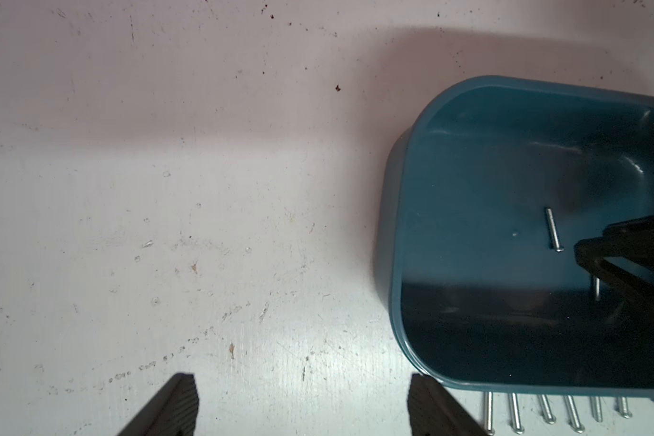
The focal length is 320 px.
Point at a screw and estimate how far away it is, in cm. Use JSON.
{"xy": [551, 222], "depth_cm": 24.6}
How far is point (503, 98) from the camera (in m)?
0.190
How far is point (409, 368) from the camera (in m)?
0.248
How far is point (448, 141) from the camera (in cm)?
23.5
